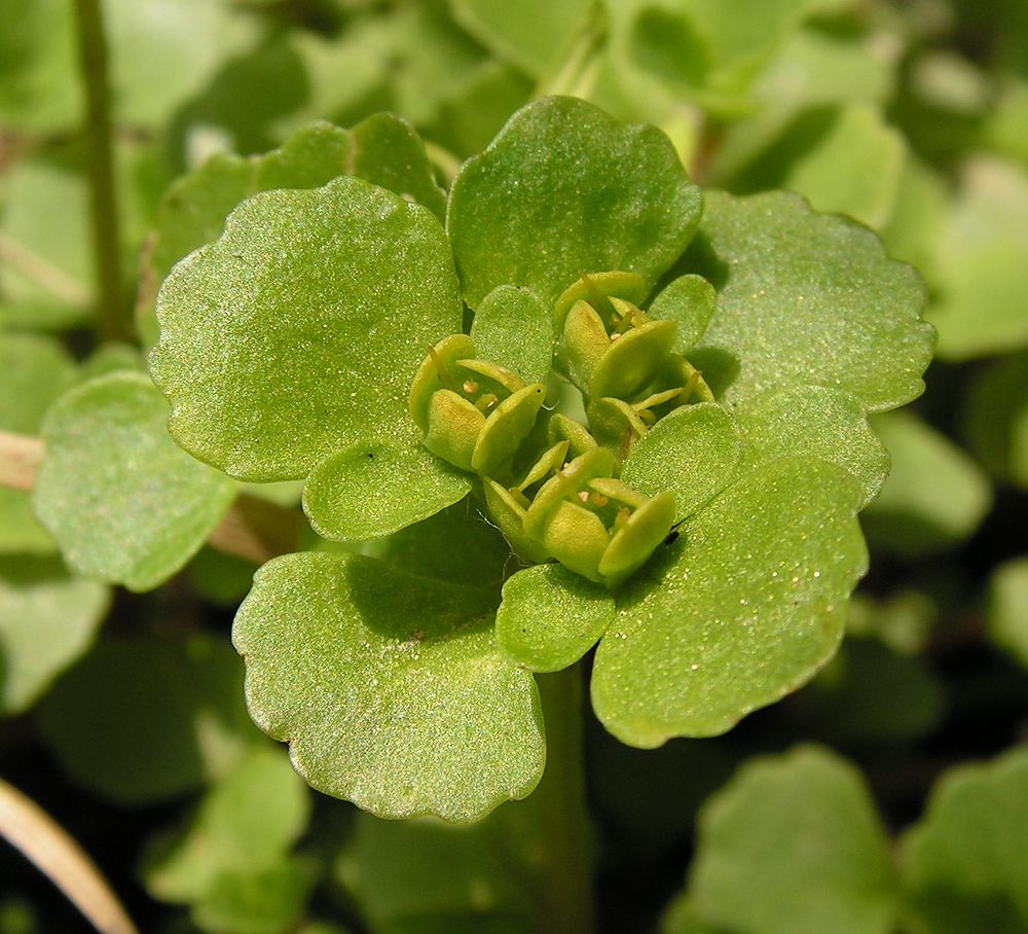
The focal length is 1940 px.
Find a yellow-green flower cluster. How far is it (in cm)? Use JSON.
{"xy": [555, 448], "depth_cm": 8.4}
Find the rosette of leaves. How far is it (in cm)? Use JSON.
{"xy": [429, 585], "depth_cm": 8.9}
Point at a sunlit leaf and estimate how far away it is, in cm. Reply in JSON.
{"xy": [388, 686], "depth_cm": 8.4}
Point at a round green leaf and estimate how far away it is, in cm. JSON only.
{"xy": [301, 326], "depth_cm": 8.5}
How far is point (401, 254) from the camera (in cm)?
8.6
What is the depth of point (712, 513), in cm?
8.5
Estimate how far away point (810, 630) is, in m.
0.077
